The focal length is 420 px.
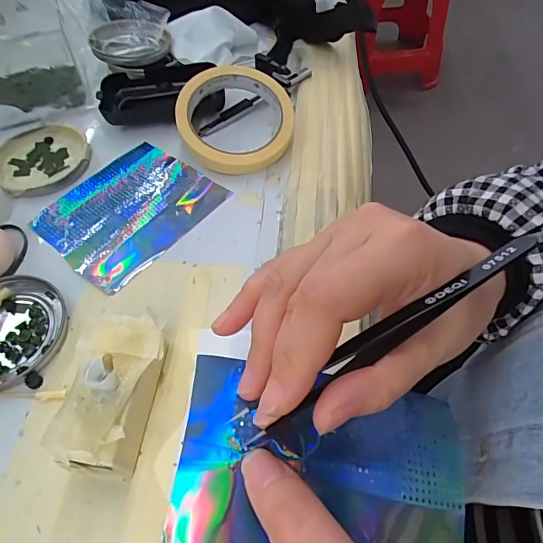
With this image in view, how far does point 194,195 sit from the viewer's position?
0.335 meters

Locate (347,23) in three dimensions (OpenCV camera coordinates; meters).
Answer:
(0.077, -0.251, 0.422)

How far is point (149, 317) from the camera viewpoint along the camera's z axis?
9.47 inches

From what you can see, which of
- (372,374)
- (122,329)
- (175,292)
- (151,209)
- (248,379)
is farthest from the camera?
(151,209)

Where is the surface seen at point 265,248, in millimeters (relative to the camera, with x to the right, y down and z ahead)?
(-4, -17, 305)

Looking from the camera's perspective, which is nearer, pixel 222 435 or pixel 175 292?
pixel 222 435

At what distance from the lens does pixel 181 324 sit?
275 millimetres

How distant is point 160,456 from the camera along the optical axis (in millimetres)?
227

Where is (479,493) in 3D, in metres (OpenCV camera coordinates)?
(0.101, 0.108, 0.204)

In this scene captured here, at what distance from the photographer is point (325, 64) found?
430 mm

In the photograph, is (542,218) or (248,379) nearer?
(248,379)

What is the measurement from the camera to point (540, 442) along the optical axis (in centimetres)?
18.0

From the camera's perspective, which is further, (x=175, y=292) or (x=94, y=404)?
(x=175, y=292)

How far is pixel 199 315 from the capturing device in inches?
10.91

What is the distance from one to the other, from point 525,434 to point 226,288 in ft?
0.612

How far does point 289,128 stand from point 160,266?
159 millimetres

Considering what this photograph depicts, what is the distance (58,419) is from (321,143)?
27.9 cm

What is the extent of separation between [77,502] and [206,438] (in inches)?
4.39

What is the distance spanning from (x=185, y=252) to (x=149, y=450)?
134 mm

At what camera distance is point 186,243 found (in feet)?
1.017

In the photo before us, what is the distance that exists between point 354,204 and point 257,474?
22.8cm

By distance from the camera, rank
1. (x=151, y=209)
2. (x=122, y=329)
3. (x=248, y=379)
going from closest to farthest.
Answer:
(x=248, y=379) < (x=122, y=329) < (x=151, y=209)

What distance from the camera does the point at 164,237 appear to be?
313mm
